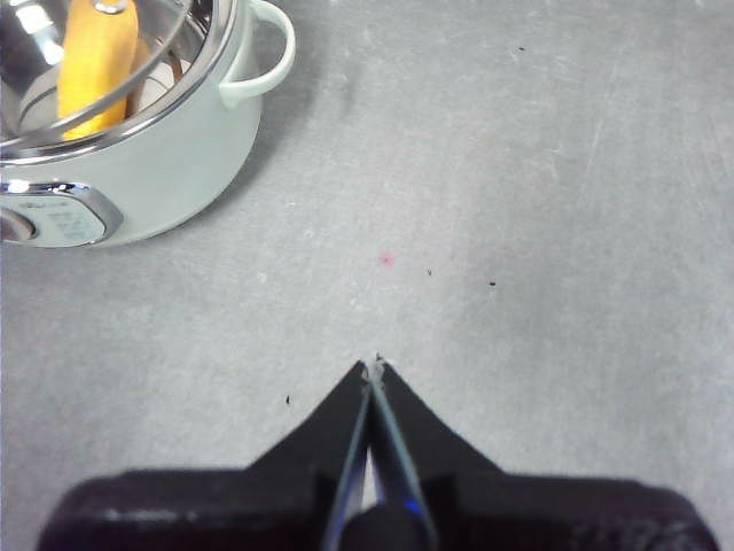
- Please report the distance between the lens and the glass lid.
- about 340 millimeters
